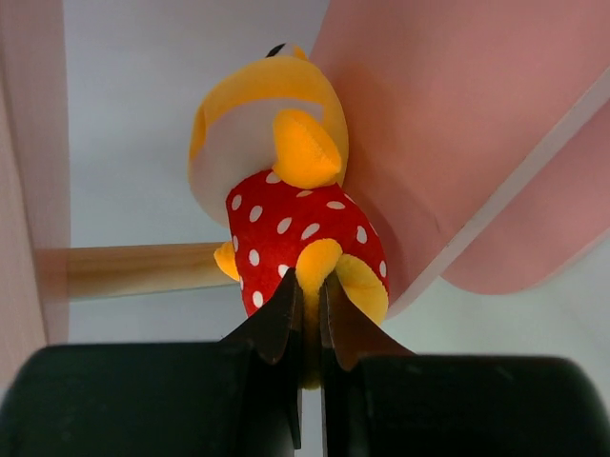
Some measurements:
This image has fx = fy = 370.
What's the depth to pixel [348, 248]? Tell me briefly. Roughly 14.2 centimetres from the viewpoint.
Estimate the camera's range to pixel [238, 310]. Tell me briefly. Somewhere near 57.4 centimetres.
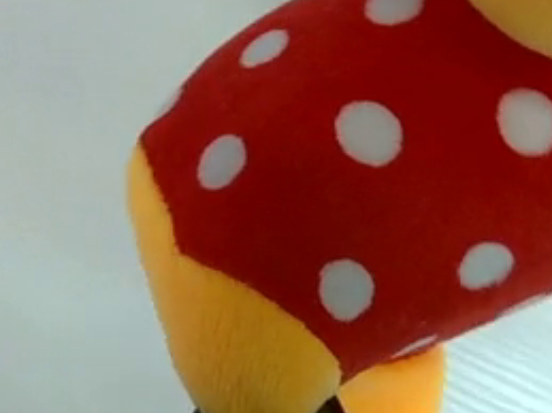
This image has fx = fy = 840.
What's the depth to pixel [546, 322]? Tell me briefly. Roughly 28.1 centimetres from the viewpoint.
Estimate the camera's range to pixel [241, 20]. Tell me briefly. Somewhere near 29.3 centimetres.
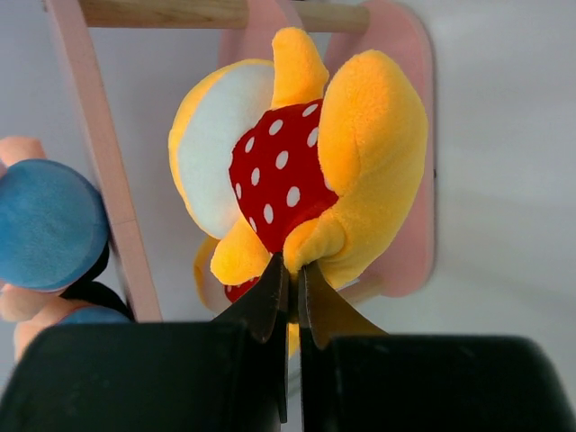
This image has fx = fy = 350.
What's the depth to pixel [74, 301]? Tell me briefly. Roughly 29.6 centimetres from the viewpoint.
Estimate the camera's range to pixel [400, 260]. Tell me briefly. Somewhere near 48.1 centimetres.
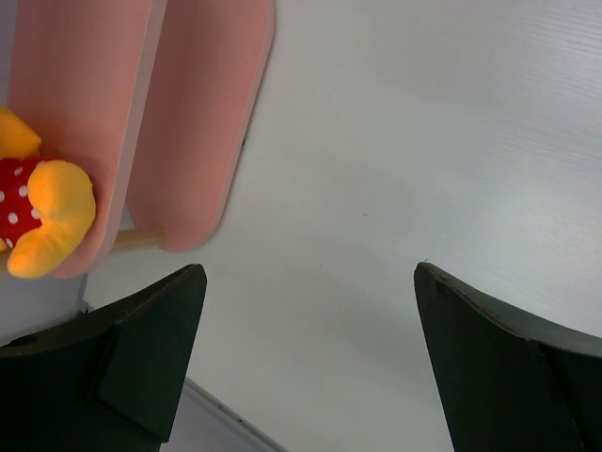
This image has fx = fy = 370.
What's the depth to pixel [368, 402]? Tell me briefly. Roughly 45.5 centimetres from the viewpoint.
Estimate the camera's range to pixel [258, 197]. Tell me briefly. Somewhere near 49.0 centimetres.
